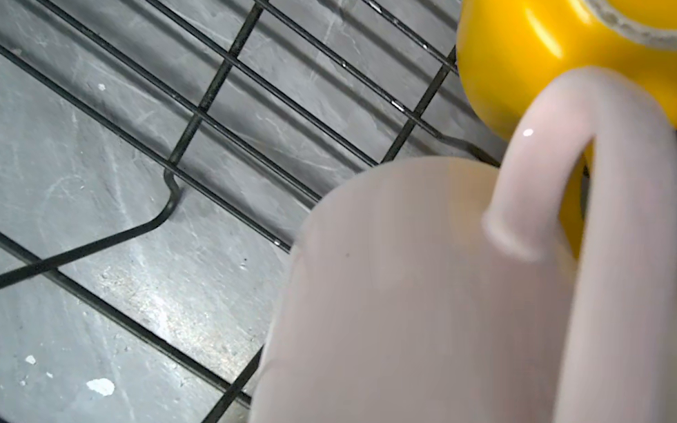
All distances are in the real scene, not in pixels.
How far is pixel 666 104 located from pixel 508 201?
0.048 meters

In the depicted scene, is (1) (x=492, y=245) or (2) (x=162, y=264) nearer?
(1) (x=492, y=245)

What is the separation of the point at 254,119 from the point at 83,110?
72 millimetres

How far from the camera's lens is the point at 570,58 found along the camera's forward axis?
97 mm

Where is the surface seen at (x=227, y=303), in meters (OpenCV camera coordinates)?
(-0.052, 0.043, 0.242)

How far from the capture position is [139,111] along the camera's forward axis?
240 millimetres

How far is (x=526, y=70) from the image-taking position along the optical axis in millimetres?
105

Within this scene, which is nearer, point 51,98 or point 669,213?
point 669,213

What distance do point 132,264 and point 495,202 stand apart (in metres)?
0.209

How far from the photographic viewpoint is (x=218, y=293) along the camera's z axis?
0.242m

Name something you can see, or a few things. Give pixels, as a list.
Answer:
- pale pink mug (385, 349)

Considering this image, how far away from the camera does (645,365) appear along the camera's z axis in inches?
2.15

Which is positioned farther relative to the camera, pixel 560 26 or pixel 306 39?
pixel 306 39

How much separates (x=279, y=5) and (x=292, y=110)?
0.043 metres

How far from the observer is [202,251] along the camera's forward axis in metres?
0.242

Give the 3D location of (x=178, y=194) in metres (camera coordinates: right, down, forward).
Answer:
(-0.073, -0.006, 0.241)

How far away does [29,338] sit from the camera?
261mm

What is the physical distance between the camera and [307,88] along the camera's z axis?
22.4 centimetres
